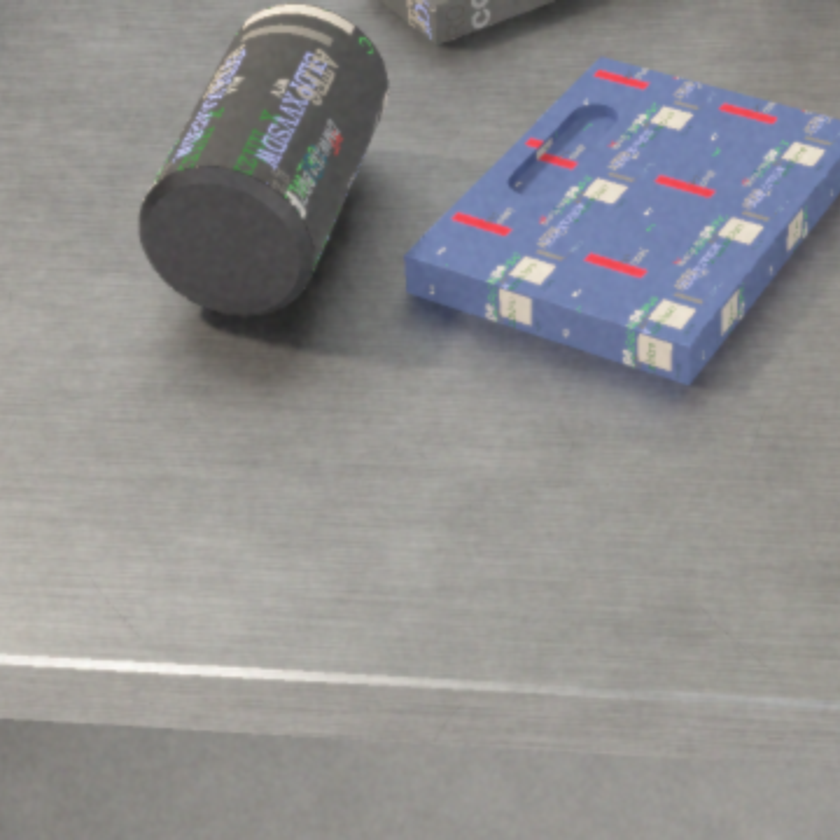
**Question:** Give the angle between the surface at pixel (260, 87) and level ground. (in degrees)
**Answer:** 2

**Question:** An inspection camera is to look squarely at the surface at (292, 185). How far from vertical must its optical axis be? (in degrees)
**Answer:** 49

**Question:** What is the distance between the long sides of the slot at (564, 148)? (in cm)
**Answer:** 1.9

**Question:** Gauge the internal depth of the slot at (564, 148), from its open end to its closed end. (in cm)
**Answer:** 0.5

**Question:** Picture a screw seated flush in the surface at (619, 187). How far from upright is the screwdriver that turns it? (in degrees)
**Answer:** 0

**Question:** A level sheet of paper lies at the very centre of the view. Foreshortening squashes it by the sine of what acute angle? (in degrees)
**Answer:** 40

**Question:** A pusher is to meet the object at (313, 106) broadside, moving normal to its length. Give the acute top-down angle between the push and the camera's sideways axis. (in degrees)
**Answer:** 16

